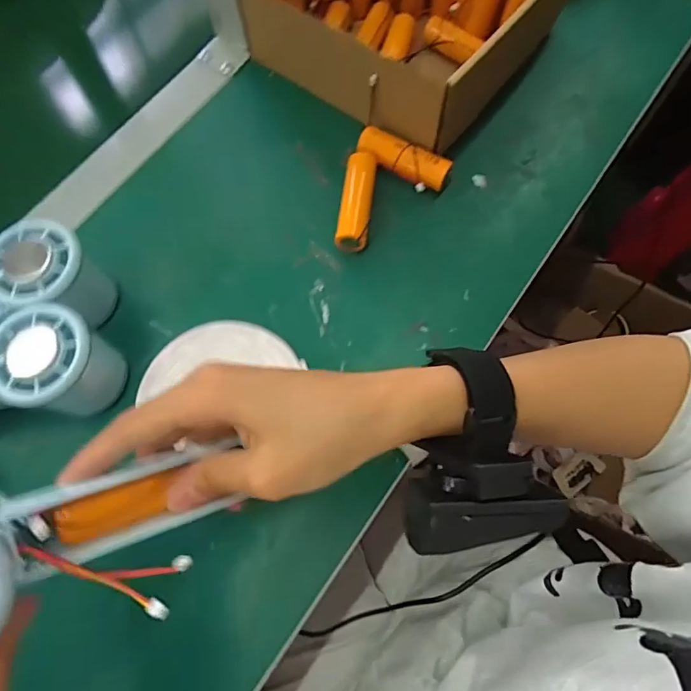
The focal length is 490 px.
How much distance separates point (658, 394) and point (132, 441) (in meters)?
0.247

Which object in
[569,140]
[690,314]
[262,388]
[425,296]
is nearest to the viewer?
[262,388]

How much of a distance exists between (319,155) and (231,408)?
0.269 metres

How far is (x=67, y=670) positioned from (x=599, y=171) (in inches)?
19.23

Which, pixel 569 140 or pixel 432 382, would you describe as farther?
pixel 569 140

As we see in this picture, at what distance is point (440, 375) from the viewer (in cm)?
21.6

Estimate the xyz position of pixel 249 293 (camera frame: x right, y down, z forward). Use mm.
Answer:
(-69, -38, 352)

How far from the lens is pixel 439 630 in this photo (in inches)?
14.09

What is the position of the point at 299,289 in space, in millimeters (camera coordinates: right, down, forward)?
(-33, -40, 350)

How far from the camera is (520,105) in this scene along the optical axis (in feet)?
1.349

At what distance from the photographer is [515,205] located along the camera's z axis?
374mm

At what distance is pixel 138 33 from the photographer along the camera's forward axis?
2.315 feet

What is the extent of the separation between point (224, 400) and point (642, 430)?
204mm

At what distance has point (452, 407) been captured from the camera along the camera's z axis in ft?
0.707

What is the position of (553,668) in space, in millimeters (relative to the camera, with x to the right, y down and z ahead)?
(88, 136, 206)

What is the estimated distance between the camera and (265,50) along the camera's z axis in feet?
1.335

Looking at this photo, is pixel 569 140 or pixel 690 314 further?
pixel 690 314

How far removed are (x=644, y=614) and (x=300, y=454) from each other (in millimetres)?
194

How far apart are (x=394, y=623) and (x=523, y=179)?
0.371 m

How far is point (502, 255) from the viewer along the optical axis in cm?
35.7

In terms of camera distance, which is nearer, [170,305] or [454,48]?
[170,305]

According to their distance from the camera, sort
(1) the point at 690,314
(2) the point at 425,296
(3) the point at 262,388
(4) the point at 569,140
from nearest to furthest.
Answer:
(3) the point at 262,388, (2) the point at 425,296, (4) the point at 569,140, (1) the point at 690,314

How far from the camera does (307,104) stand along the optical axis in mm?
407
